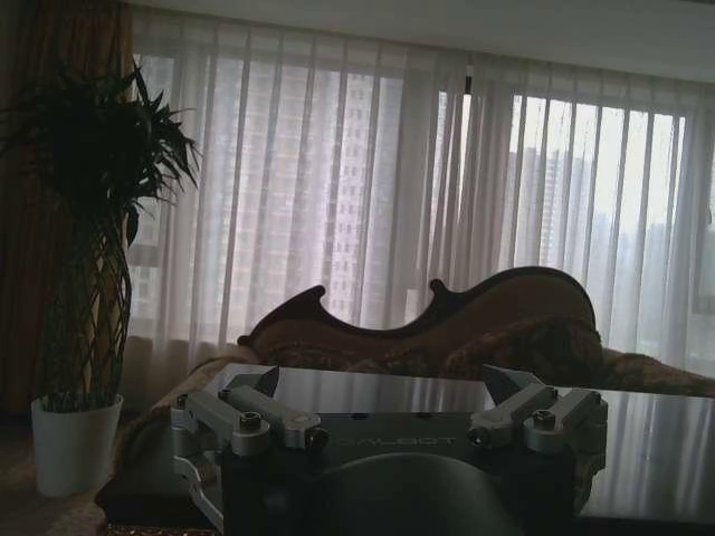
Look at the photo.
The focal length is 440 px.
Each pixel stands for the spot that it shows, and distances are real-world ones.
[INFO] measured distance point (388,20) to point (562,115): 1.28 m
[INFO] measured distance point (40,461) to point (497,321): 1.97 m
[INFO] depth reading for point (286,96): 2.58 m
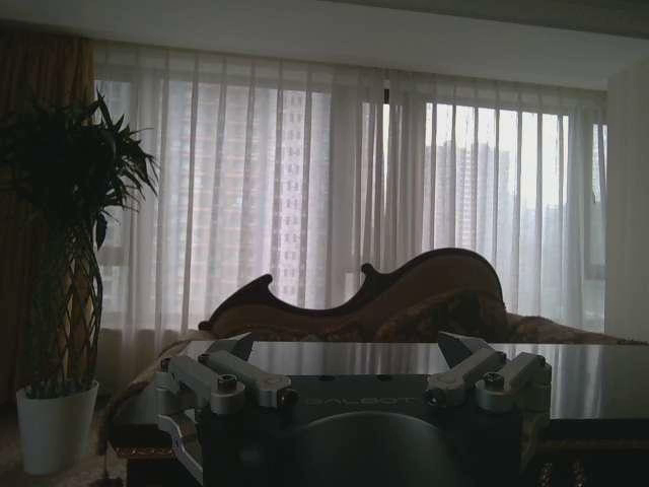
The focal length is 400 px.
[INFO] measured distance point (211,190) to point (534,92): 2.53 m
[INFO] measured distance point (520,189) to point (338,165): 1.41 m
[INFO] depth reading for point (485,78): 2.79 m
